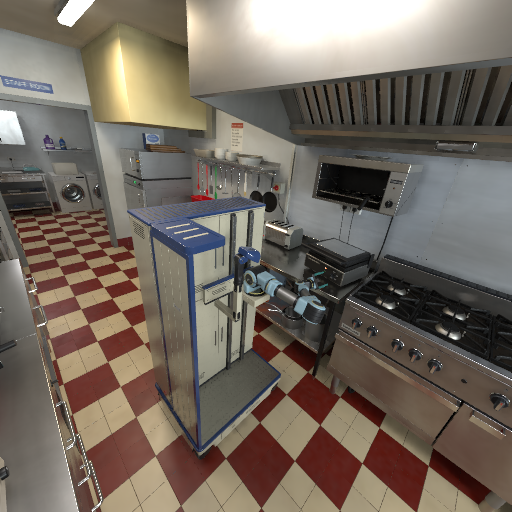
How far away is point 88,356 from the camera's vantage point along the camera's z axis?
6.808 ft

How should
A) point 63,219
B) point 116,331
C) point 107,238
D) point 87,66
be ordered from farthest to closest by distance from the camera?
point 63,219
point 107,238
point 87,66
point 116,331

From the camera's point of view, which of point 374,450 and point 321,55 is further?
point 374,450

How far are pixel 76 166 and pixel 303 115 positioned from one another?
5824 millimetres

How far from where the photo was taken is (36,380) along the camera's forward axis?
3.034ft

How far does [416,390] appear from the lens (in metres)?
1.397

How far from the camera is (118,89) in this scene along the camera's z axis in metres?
2.448

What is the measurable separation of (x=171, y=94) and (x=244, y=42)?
206.5 centimetres

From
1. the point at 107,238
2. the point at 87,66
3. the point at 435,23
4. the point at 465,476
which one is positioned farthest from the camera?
the point at 107,238

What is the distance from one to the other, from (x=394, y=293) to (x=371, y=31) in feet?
4.772

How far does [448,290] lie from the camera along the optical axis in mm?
1626

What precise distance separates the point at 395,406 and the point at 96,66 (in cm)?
434.8

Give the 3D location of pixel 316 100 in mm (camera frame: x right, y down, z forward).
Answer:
(431, -1109, 1672)

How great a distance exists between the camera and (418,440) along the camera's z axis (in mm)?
1662

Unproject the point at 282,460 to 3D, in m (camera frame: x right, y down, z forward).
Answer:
(0.169, 1.305, 1.496)

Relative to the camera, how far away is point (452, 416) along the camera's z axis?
4.296 feet

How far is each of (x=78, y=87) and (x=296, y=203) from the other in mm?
3237

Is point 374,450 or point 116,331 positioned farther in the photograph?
point 116,331

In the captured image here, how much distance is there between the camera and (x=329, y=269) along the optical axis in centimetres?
177.9

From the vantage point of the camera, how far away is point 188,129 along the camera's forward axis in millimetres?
3194

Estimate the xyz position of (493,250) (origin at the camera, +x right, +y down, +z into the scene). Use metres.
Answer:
(1.508, -0.035, 1.489)

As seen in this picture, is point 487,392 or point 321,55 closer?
point 321,55

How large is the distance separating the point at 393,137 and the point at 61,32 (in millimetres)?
3455
